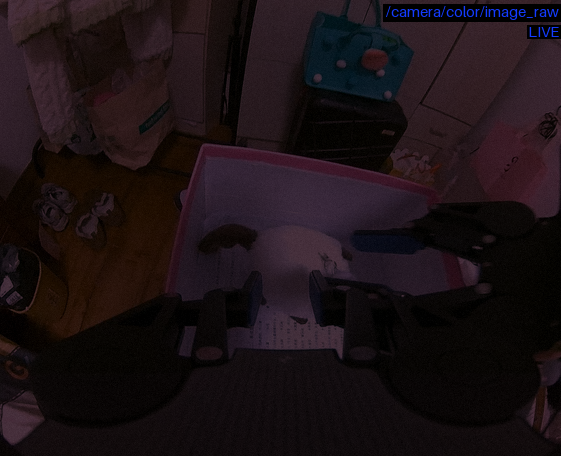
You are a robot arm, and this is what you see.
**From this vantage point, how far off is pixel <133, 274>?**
About 83.1 cm from the camera.

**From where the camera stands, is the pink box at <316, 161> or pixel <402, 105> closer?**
The pink box at <316, 161>, by the look of it.

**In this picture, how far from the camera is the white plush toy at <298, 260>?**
It's 19.2 cm away.

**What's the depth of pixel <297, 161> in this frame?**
About 19.1 cm from the camera.

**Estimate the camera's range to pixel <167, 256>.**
Approximately 89.6 cm.

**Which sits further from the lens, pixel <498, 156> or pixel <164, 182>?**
It would be pixel <164, 182>.

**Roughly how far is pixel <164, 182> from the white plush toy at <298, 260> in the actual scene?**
approx 102.2 cm

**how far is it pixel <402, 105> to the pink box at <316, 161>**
~95.7 cm

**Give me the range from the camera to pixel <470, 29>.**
Looks like 56.8 cm.

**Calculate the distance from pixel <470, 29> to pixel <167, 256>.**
~141.4 cm

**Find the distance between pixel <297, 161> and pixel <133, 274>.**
Just about 88.5 cm.

